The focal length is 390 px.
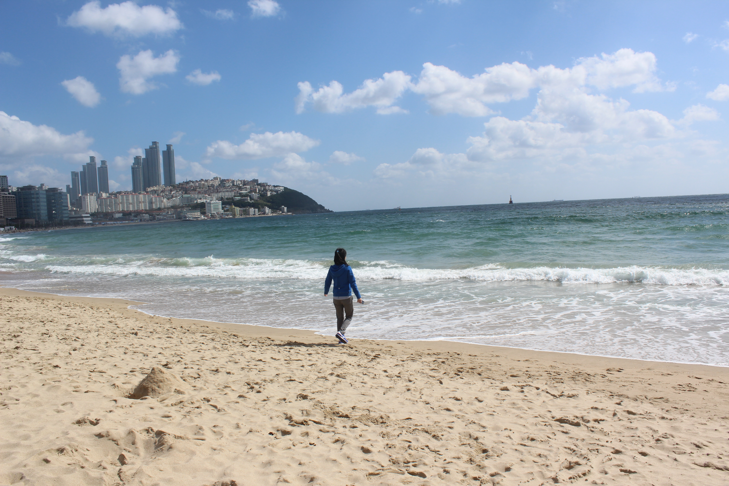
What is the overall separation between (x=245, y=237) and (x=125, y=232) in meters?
37.4

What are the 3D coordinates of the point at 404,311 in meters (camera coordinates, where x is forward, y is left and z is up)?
(9.80, -1.02, -1.73)

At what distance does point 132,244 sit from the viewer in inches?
1411

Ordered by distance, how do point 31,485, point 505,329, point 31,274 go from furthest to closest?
point 31,274 > point 505,329 > point 31,485

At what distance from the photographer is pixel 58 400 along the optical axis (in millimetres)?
3969

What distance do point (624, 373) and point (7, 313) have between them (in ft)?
42.0

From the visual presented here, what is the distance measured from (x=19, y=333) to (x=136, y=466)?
20.7 ft

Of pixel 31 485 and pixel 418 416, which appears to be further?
pixel 418 416

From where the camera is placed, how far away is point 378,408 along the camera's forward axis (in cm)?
417

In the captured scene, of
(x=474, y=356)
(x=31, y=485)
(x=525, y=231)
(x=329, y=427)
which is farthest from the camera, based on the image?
(x=525, y=231)

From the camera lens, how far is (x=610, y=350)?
655 cm

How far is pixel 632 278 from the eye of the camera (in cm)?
1234

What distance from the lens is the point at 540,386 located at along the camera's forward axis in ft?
16.2

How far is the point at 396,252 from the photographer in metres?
21.6

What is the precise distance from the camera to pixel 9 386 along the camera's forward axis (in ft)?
14.1

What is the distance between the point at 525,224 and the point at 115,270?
33527 millimetres

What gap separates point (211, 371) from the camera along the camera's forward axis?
5195 millimetres

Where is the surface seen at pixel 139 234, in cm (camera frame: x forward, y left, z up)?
(5412, 3161, 124)

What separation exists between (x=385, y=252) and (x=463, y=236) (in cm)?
824

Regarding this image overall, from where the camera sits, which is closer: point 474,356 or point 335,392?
point 335,392

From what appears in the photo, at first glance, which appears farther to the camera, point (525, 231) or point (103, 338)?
point (525, 231)

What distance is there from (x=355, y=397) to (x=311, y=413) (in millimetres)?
645

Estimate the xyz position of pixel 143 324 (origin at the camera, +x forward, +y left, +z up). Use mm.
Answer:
(8656, 4967, -1826)
